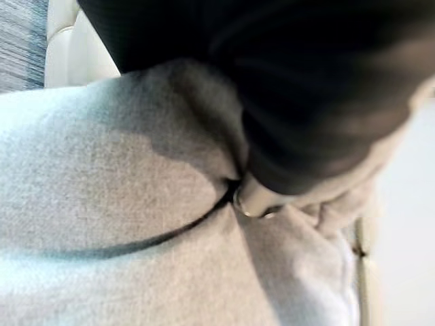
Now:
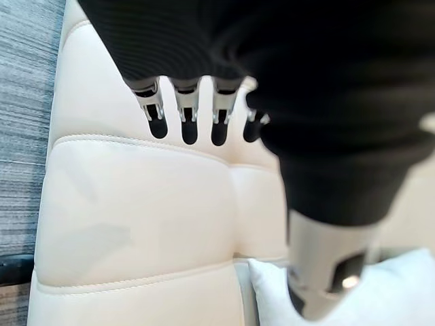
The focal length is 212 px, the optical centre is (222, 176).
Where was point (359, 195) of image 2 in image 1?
on the gripper
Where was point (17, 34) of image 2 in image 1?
out of view
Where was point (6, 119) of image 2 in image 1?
out of view
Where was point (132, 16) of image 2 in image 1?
on the gripper
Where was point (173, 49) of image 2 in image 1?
on the gripper
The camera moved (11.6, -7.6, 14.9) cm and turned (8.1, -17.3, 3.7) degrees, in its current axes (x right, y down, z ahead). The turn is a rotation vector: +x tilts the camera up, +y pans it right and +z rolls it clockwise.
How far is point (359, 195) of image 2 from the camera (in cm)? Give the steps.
Match in image 1: it moves with the camera, so can't triangulate
Depth by eye ≈ 4.8 cm
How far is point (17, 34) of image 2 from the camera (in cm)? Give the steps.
Match in image 1: out of view, so can't triangulate
Depth by eye ≈ 53.6 cm
